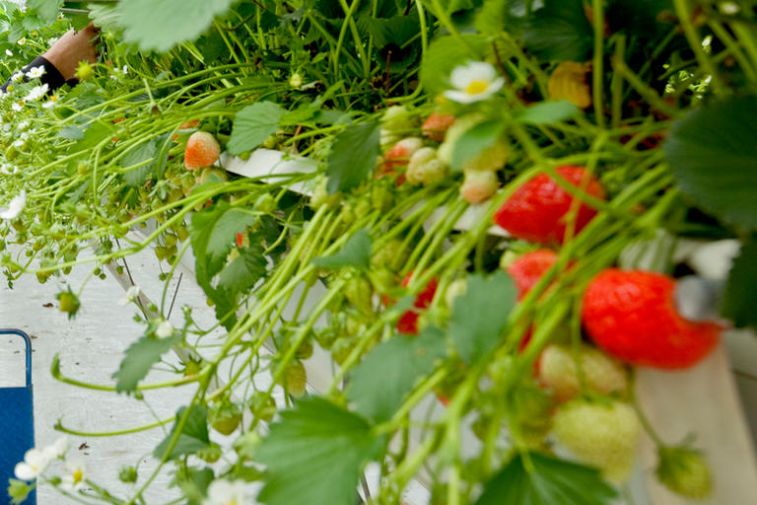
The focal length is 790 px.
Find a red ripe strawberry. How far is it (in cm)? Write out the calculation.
Position in the image: (644, 321)
Edge pixels: (586, 291), (709, 353)
Span in pixels = sqrt((709 - 586)^2 + (353 - 291)^2) = 138 px
True span: about 5.0 cm
Depth = focal length * true span / span in pixels = 790 * 5.0 / 138 = 28.6 cm
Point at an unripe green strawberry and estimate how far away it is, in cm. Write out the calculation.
Position in the image: (599, 435)
Edge pixels: (559, 407), (634, 460)
Span in pixels = sqrt((634 - 559)^2 + (460 - 407)^2) = 92 px
True span: about 3.2 cm
Depth = focal length * true span / span in pixels = 790 * 3.2 / 92 = 27.5 cm
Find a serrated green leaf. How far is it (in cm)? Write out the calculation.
Position in the image: (393, 373)
Edge pixels: (355, 409), (440, 329)
Span in pixels = sqrt((440 - 355)^2 + (409 - 329)^2) = 117 px
True span: about 4.5 cm
Depth = focal length * true span / span in pixels = 790 * 4.5 / 117 = 30.4 cm
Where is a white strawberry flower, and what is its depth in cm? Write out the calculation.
Position in the image: (473, 82)
Edge pixels: (444, 93), (503, 77)
Span in pixels = sqrt((503 - 444)^2 + (93 - 77)^2) = 61 px
True span: about 2.5 cm
Depth = focal length * true span / span in pixels = 790 * 2.5 / 61 = 32.4 cm
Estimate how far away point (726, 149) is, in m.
0.292
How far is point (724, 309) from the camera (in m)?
0.278
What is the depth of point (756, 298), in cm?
27.6
